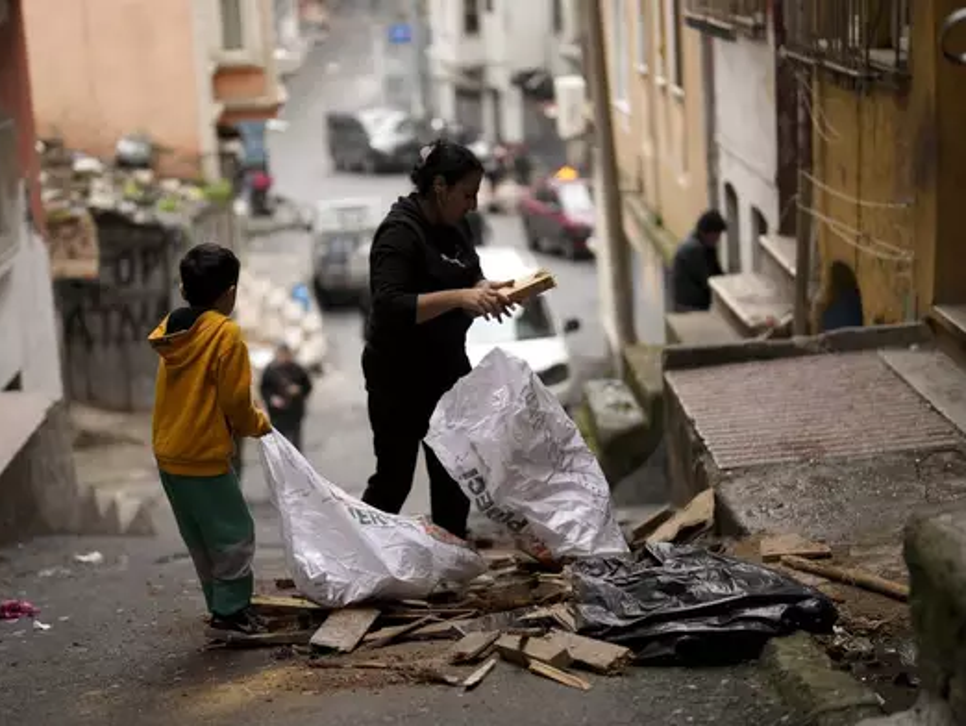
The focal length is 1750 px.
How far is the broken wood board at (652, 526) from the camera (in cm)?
818.8
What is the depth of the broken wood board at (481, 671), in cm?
540.8
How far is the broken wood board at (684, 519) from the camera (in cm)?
767.8
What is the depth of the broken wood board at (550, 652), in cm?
549.0
